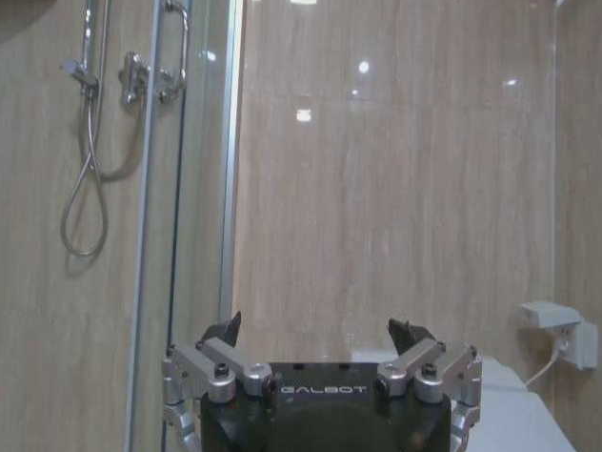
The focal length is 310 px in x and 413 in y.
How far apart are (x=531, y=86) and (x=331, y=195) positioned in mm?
761

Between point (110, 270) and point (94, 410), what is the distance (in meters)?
0.326

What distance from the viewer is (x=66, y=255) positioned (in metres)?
1.009

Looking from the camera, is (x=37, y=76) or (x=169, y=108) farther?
(x=37, y=76)

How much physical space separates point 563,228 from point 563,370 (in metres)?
0.339

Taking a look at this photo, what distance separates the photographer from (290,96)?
108.5 centimetres

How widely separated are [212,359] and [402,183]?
38.89 inches

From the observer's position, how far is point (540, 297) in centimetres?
99.1

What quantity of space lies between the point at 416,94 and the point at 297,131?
0.422 m

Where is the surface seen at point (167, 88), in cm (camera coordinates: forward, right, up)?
(62.9, -27.2, 20.7)

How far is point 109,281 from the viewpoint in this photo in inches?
39.54

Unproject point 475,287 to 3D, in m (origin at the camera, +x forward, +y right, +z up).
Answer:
(1.002, 0.565, -0.151)

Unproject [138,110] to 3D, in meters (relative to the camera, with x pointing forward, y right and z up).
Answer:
(1.046, -0.548, 0.290)

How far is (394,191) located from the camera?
104.4 cm

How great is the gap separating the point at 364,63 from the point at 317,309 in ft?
2.141

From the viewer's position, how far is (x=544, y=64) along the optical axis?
1.085 metres

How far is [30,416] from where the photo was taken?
0.958m

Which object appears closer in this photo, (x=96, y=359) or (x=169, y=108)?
(x=169, y=108)

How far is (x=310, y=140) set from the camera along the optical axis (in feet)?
3.495

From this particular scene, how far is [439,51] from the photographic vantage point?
108.6 centimetres

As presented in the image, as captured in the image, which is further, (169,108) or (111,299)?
(111,299)
